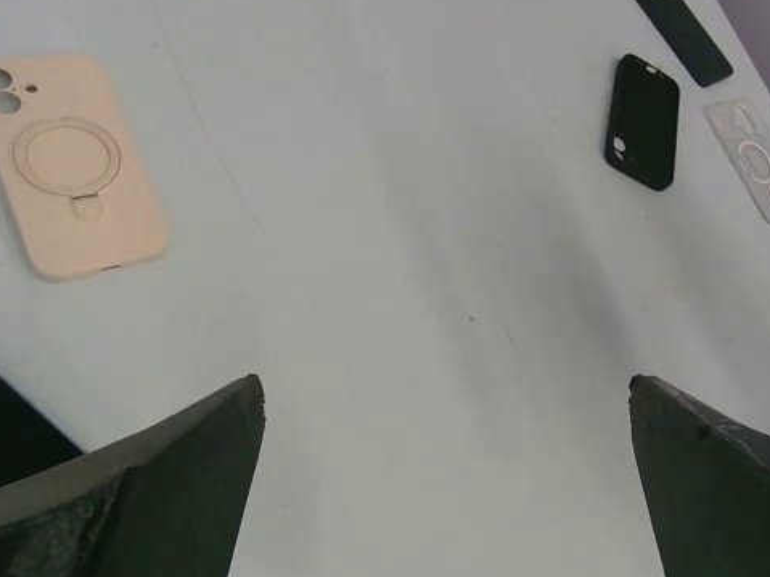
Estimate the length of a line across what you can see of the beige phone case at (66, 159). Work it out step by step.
Actual size ≈ 7.7 cm
Edges: (2, 183), (130, 137)
Size in pixels = sqrt((130 - 2)^2 + (183 - 137)^2) = 136 px
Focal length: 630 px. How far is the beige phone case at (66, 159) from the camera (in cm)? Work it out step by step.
Distance = focal length * actual size / size in pixels = 630 * 7.7 / 136 = 35.7 cm
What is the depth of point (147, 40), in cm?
44.2
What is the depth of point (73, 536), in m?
0.08
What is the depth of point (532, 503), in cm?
43.6
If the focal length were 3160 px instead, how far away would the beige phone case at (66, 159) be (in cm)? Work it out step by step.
Distance = focal length * actual size / size in pixels = 3160 * 7.7 / 136 = 178.9 cm
